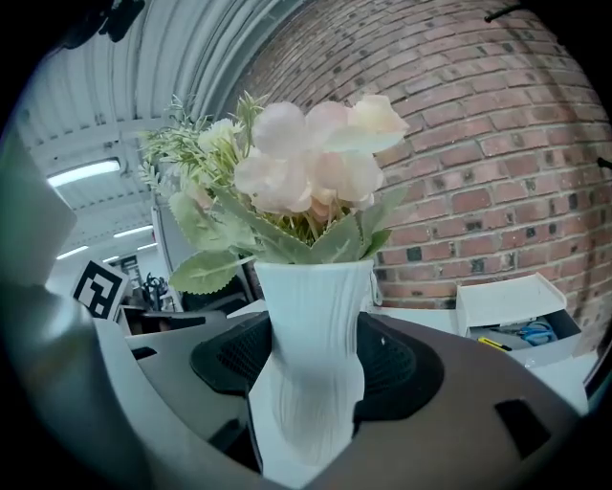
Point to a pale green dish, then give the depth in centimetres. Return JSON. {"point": null, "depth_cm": null}
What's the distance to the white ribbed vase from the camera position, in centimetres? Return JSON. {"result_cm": 6.9}
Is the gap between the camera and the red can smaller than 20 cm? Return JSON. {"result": null}
